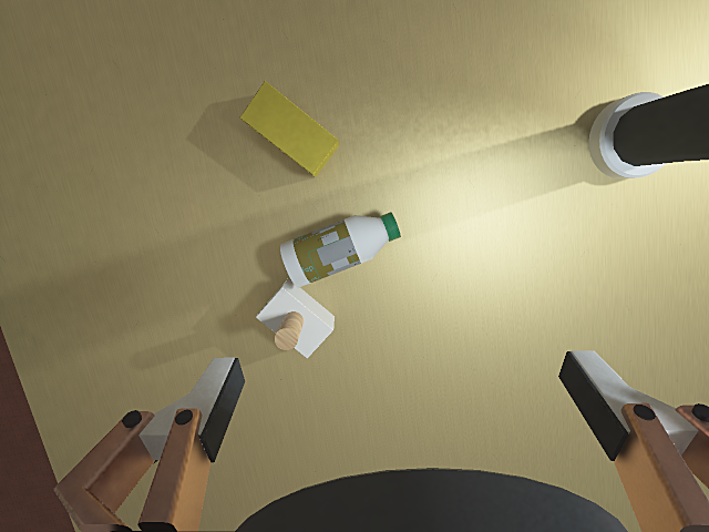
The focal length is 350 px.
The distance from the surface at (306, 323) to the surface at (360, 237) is 11cm.
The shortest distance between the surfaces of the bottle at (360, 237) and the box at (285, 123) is 5cm.
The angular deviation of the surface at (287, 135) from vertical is 90 degrees.
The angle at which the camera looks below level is 79 degrees.
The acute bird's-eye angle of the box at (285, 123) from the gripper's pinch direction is 40 degrees.
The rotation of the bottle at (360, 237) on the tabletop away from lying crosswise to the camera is 21 degrees.
